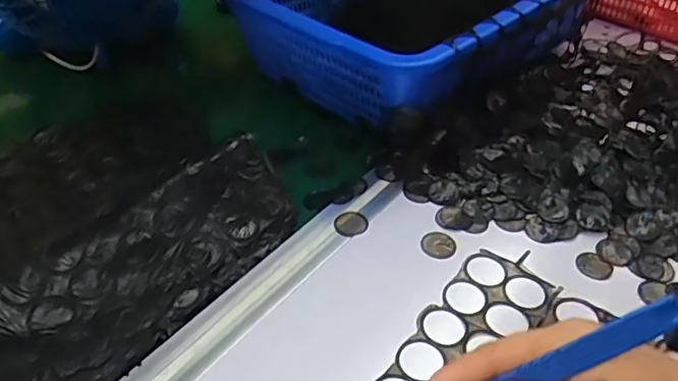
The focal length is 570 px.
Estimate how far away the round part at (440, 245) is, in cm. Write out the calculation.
Edge pixels: (420, 246), (456, 246)
Real span ≈ 2.9 cm
Apparent span = 456 - 420 = 36 px
Distance = focal length · real span / apparent span = 570 · 2.9 / 36 = 45.9 cm
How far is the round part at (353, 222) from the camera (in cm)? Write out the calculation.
Edge pixels: (333, 224), (368, 224)
Real span ≈ 3.0 cm
Apparent span = 368 - 333 = 35 px
Distance = focal length · real span / apparent span = 570 · 3.0 / 35 = 48.9 cm
